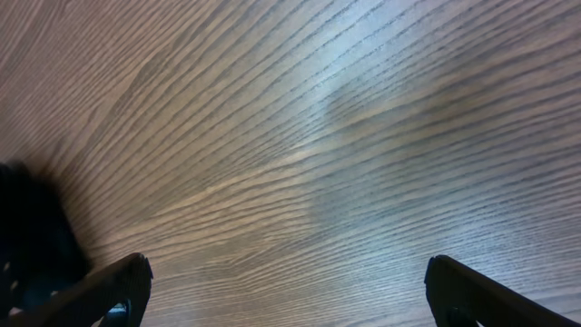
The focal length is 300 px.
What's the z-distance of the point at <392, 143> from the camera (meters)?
0.202 m

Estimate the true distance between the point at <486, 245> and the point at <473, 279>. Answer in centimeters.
16.2 cm

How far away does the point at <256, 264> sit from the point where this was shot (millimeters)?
281 mm

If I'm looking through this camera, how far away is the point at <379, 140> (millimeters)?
205 mm

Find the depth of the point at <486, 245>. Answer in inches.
8.0 in

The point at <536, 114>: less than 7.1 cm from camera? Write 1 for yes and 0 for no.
0

